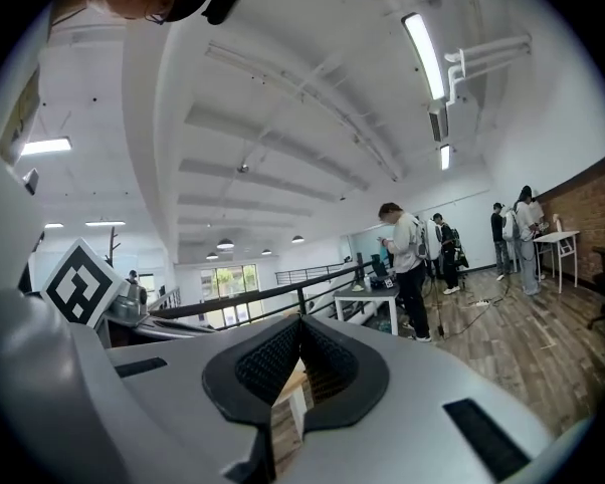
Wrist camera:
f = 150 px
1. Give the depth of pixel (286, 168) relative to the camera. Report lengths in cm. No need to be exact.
roughly 350 centimetres
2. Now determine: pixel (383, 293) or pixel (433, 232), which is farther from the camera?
pixel (383, 293)
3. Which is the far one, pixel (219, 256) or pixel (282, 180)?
pixel (219, 256)
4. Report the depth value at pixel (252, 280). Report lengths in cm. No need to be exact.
roughly 626 centimetres
